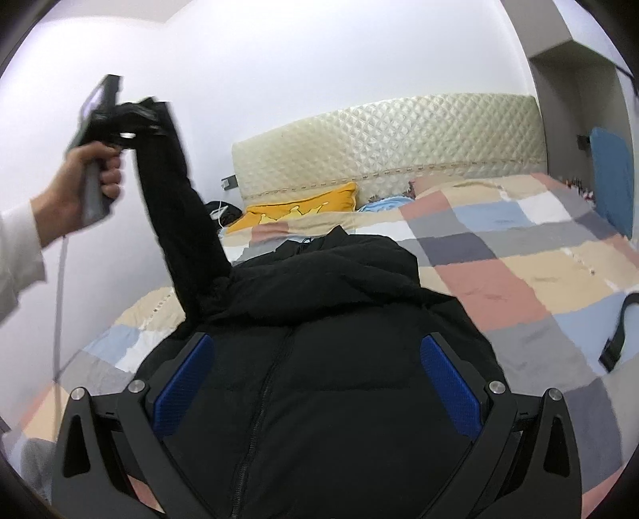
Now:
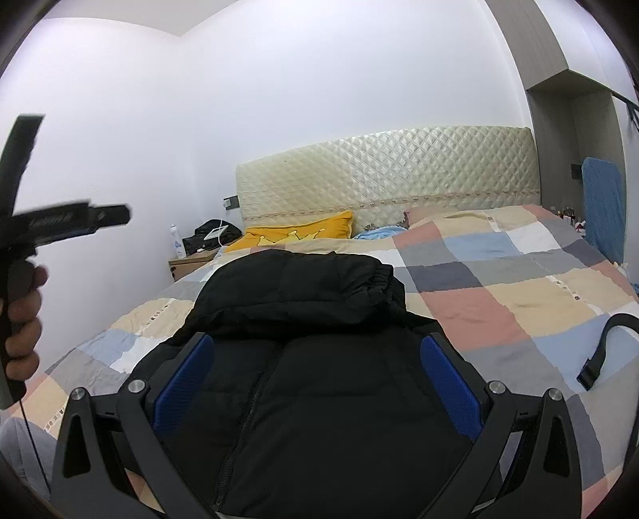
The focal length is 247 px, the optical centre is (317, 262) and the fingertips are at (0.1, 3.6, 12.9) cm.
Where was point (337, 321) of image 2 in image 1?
[350, 303]
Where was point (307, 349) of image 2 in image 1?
[320, 336]
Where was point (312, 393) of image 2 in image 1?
[330, 386]
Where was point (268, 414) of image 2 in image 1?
[283, 412]
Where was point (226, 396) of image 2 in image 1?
[236, 393]
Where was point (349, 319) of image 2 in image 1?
[363, 300]
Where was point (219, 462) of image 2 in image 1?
[233, 468]
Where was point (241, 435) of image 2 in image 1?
[253, 439]
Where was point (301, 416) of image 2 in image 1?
[320, 412]
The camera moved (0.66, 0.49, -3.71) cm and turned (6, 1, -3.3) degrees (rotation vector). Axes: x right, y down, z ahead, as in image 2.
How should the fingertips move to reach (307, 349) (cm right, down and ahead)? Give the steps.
Match in image 1: (320, 336)
Lens distortion: too large to triangulate
Depth ~ 37.2 cm
Right of the camera ~ -1.6 cm
Down from the camera ~ 13.8 cm
From the fingertips = (right, down, depth) - fingertips = (-1.6, 13.8, 37.2) - (0.1, 3.6, 12.9) = (-1.7, 10.2, 24.3) cm
If I closed now, would that point be between the fingertips? no
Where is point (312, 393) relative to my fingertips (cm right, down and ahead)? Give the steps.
Match in image 1: (330, 386)
Lens distortion: too large to triangulate
Depth ~ 27.6 cm
Right of the camera ~ -0.6 cm
Down from the camera ~ 16.4 cm
From the fingertips = (right, down, depth) - fingertips = (-0.6, 16.4, 27.6) - (0.1, 3.6, 12.9) = (-0.7, 12.8, 14.7) cm
If I closed now, would that point be between the fingertips? no
